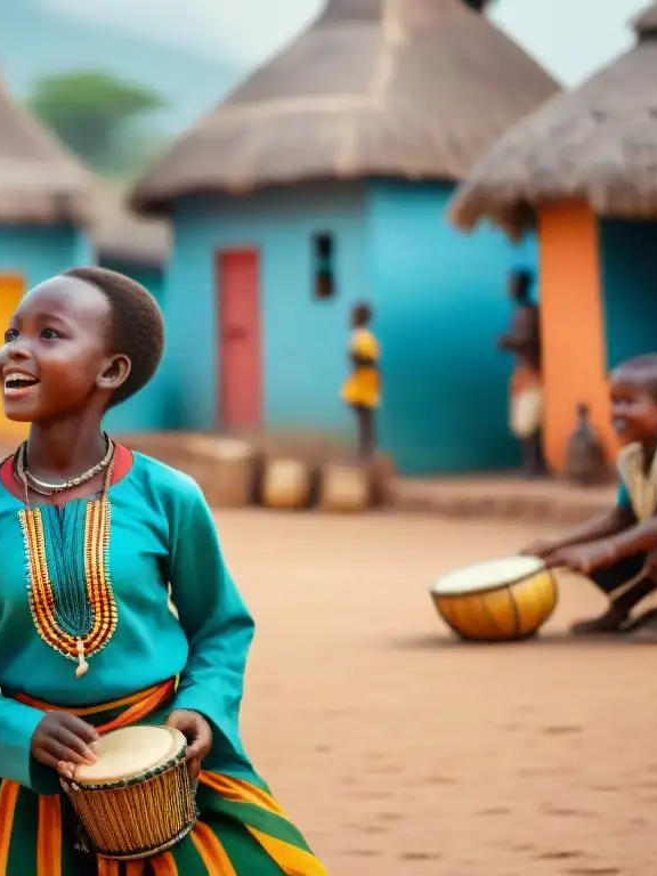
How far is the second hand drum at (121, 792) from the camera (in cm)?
241.0
